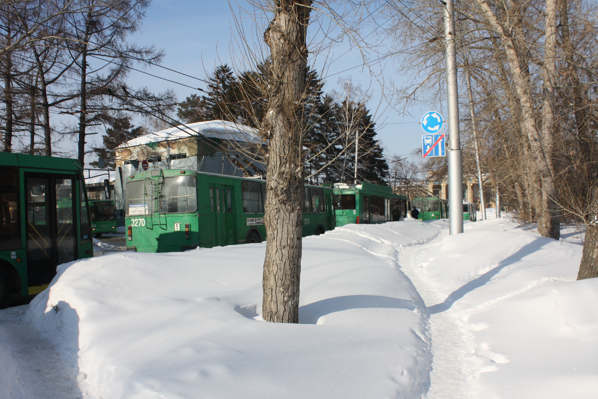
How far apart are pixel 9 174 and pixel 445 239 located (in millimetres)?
10556

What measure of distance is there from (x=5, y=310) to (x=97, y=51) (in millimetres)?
16925

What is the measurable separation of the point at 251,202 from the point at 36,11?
11.4 meters

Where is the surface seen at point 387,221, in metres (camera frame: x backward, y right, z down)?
(-28.56, 6.07, 1.49)

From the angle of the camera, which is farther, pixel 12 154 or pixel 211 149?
pixel 211 149

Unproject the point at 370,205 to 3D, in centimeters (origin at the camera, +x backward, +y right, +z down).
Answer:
(-2554, 437, 40)

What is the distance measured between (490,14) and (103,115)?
58.4 feet

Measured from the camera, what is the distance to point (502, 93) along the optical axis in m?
11.9

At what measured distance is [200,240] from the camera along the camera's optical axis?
12.1 meters

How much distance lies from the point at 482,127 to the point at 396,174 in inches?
1582

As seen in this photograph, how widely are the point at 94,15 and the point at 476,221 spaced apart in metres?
26.2

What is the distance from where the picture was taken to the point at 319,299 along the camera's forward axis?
235 inches

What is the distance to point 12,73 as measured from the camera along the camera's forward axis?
57.0ft

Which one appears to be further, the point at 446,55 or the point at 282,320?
the point at 446,55

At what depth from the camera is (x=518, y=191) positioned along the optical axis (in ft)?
57.6

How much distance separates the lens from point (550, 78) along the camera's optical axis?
9.09m

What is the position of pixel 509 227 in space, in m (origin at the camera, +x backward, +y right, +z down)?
(-18.95, 9.52, 1.26)

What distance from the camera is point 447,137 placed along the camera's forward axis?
77.4 feet

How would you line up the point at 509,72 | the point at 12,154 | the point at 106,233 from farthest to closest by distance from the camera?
the point at 106,233 > the point at 509,72 > the point at 12,154

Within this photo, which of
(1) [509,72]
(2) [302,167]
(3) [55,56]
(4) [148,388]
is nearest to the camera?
(4) [148,388]

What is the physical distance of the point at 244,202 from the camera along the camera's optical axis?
14.8m

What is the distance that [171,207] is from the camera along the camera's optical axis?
12278 mm

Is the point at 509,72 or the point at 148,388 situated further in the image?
the point at 509,72
